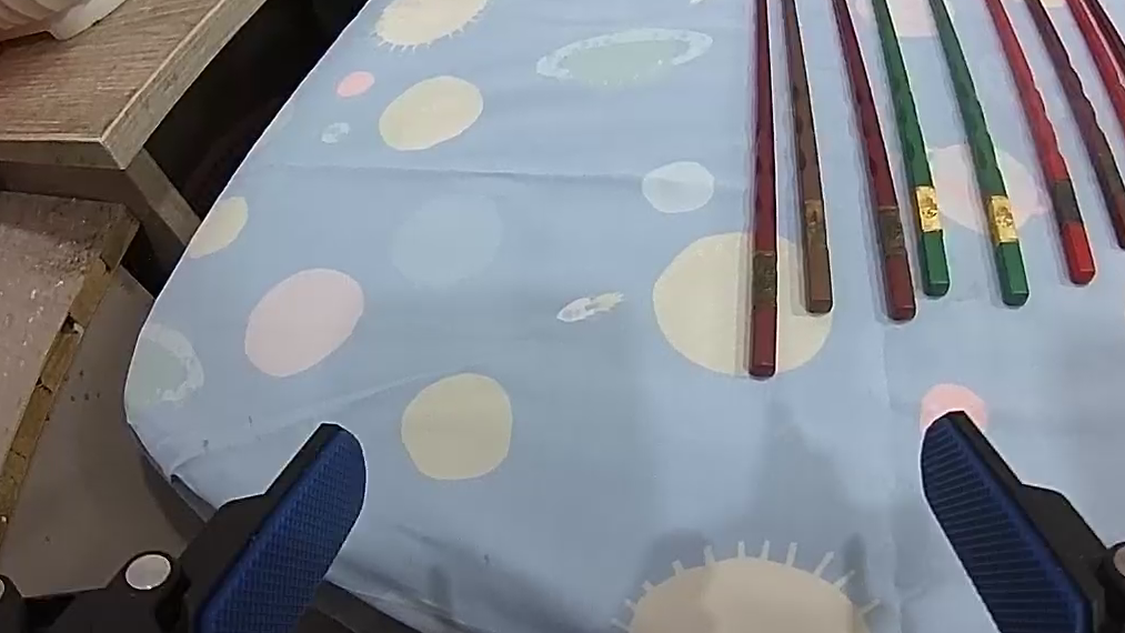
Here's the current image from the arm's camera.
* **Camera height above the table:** 17 centimetres.
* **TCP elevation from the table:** 5 centimetres.
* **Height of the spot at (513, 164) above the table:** 0 centimetres.
